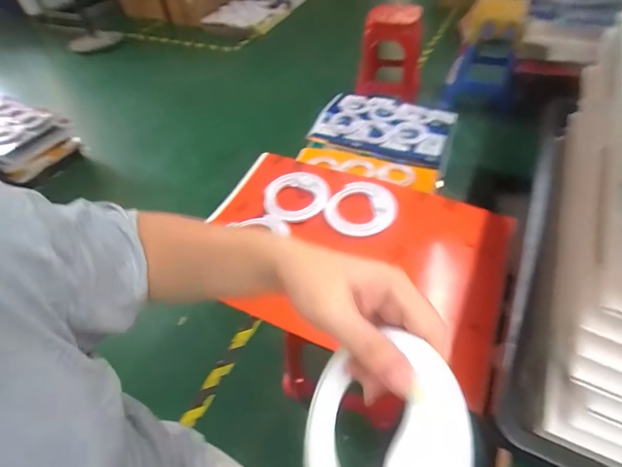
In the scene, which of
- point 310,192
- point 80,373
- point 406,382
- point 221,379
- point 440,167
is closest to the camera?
point 406,382

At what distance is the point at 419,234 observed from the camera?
2.164 ft

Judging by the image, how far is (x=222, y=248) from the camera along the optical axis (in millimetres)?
339

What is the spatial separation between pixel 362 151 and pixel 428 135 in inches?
10.67

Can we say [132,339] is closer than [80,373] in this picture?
No

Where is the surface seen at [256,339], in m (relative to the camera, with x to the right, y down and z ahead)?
(-0.178, 0.347, 1.177)

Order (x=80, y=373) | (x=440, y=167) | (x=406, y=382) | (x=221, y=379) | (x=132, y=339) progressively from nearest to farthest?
(x=406, y=382) < (x=80, y=373) < (x=221, y=379) < (x=132, y=339) < (x=440, y=167)

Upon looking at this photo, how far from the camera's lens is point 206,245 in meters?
0.343

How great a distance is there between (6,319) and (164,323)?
116.9 centimetres

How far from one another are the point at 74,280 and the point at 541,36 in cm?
79.6

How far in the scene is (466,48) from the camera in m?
1.832

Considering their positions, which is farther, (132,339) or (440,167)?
(440,167)

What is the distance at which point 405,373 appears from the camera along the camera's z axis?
212 millimetres

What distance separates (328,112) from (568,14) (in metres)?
1.106

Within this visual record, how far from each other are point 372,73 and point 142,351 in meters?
1.881

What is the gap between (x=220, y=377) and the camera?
1.143 meters

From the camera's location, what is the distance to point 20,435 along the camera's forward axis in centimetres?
18.7

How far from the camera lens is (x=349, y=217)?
2.297 ft

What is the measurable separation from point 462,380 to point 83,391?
1.552ft

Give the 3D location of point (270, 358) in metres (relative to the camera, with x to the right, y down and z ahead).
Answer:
(-0.127, 0.390, 1.118)

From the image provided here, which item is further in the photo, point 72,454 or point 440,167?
point 440,167

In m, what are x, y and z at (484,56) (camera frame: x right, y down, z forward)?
(0.893, -0.913, 1.847)

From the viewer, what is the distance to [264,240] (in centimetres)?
31.6
